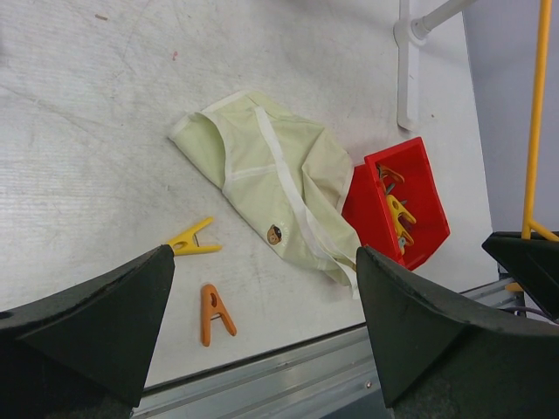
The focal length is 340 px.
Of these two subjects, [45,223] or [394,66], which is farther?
[394,66]

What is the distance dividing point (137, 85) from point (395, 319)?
0.33m

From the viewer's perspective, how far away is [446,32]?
68.4cm

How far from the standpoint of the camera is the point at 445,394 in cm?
7.2

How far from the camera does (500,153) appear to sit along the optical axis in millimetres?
758

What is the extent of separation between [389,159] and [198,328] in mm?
320

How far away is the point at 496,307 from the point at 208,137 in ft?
2.18

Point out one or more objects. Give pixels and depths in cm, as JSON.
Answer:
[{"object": "yellow clothespin", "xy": [194, 241], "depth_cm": 33.8}, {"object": "orange clothespin", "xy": [214, 312], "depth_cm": 33.6}]

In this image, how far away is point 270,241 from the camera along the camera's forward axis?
39.2cm

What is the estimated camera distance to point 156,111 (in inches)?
13.35

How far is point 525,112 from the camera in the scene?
28.27 inches

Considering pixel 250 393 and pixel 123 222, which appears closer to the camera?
pixel 123 222

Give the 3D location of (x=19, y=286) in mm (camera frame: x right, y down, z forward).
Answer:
(-201, 57, 264)

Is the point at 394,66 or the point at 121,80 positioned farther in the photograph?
the point at 394,66

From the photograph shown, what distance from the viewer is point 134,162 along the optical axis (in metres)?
0.32

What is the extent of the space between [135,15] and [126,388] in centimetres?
35.5

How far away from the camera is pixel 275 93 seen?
1.391 ft

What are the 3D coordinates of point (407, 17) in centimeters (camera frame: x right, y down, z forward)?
(22.1, -33.5, 57.8)
